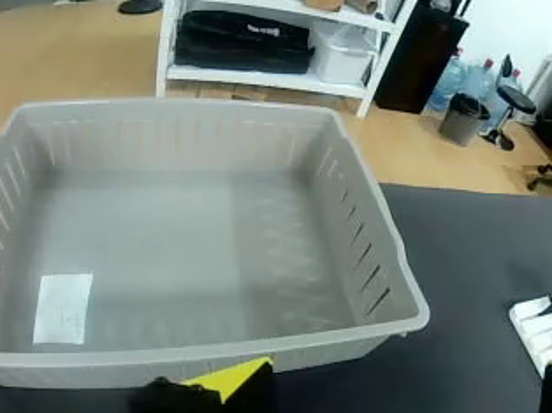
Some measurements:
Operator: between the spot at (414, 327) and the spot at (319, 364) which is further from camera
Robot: Given the spot at (414, 327) and the spot at (319, 364), the farther one from the lens is the spot at (319, 364).
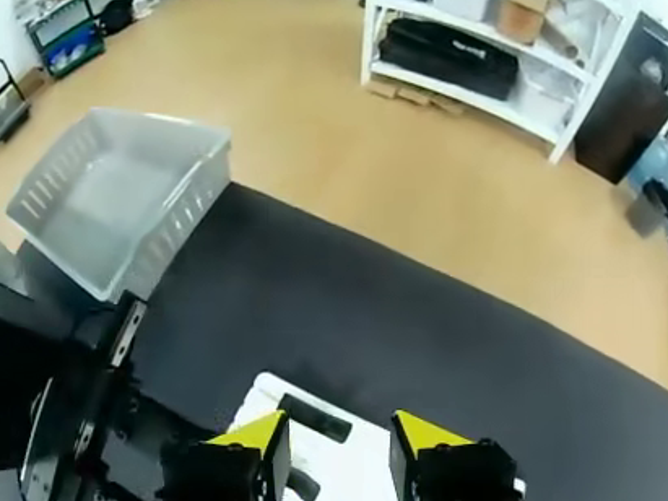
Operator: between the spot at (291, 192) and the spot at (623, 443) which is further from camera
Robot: Given the spot at (291, 192) and the spot at (623, 443), the farther one from the lens is the spot at (291, 192).
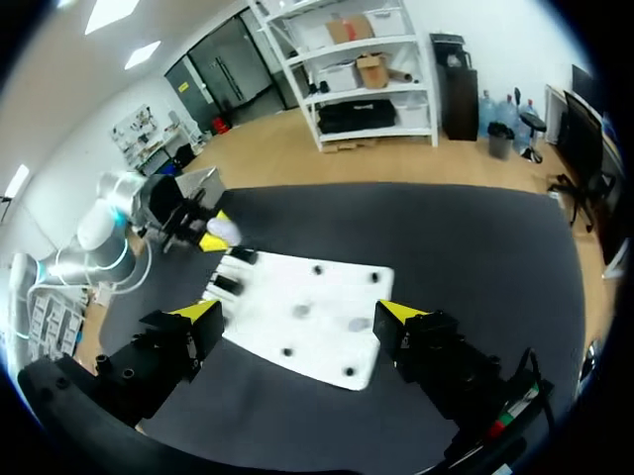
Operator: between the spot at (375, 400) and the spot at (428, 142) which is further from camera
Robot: Given the spot at (375, 400) and the spot at (428, 142), the farther one from the lens is the spot at (428, 142).
